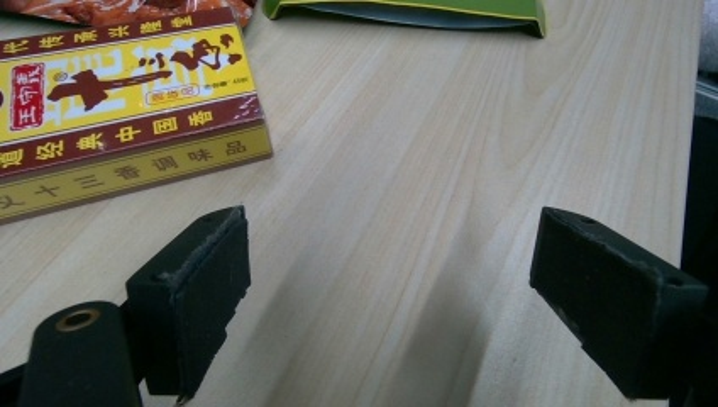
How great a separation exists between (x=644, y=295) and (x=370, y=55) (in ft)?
0.47

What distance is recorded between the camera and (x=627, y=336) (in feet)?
0.21

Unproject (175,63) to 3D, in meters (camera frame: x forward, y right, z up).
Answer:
(0.127, -0.064, 0.049)

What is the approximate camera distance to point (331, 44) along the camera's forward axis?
6.69 inches

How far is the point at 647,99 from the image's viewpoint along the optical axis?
0.17 metres

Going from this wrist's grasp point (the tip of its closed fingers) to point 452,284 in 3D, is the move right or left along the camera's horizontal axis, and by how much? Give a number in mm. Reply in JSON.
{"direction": "right", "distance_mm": 22}

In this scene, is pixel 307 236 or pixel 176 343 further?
pixel 307 236

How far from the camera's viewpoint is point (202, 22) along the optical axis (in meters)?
0.14

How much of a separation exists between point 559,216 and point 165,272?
0.272 feet

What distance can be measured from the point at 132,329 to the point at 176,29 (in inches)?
4.57

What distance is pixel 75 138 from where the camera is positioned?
11.2 cm

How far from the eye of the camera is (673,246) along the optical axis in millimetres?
136

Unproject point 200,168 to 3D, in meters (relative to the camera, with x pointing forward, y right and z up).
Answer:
(0.131, -0.057, 0.013)

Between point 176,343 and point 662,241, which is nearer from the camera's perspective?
point 176,343

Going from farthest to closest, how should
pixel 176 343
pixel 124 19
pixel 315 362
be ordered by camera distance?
pixel 124 19
pixel 315 362
pixel 176 343

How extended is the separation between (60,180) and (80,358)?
0.09 m

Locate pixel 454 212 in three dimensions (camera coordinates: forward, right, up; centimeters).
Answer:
(13.6, 3.5, -0.3)

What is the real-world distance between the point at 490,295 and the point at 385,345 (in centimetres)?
3.9

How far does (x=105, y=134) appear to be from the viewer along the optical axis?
0.11 m

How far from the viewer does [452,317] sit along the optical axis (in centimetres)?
11.9

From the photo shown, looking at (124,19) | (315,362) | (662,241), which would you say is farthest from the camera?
(124,19)

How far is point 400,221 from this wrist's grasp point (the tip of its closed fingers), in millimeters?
20

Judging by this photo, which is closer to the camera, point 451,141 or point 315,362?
point 315,362

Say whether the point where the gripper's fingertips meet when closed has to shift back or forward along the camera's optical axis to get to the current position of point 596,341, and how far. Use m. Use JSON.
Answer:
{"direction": "back", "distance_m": 0.041}

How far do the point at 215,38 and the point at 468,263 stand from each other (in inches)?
4.80

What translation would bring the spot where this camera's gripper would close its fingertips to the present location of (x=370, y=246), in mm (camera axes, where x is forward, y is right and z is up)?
(15, -6, -7)

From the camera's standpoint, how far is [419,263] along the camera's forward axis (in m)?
0.13
